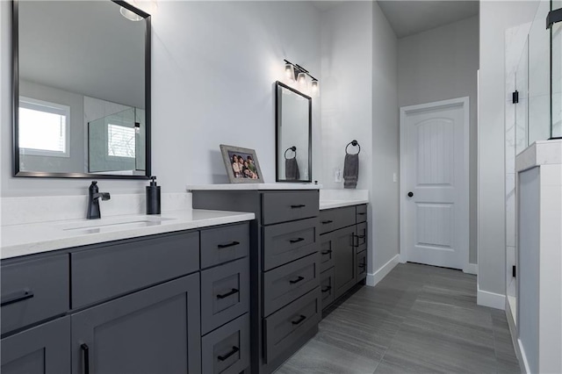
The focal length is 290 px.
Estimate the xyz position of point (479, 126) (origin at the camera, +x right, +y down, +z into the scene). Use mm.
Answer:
(1760, -535, 2611)

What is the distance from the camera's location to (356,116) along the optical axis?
329cm

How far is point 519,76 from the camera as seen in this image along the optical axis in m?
2.32

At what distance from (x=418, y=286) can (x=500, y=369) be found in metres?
1.42

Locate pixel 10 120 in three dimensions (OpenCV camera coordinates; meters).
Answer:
(-1.11, -0.27, 1.21)

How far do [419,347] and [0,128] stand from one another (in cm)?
253

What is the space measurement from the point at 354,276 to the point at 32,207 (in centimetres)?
250

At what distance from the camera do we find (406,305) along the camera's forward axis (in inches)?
102

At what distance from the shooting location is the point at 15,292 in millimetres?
767

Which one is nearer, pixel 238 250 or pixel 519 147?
pixel 238 250

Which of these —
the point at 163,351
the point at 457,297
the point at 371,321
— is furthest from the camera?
the point at 457,297

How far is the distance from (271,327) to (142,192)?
1044mm

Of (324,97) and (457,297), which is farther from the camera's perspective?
(324,97)

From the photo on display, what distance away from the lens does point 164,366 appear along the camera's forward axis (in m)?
1.14

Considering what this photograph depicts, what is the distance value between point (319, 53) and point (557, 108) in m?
2.66

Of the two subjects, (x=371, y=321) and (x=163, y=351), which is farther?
(x=371, y=321)

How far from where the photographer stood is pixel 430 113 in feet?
12.9

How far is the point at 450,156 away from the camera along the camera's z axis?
3799mm

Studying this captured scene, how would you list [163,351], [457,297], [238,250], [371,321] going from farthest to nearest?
[457,297] → [371,321] → [238,250] → [163,351]

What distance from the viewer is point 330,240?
95.6 inches

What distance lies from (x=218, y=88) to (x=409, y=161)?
299 cm

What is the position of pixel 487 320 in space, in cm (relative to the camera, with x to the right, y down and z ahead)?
(163, 105, 231)

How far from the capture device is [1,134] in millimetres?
1185
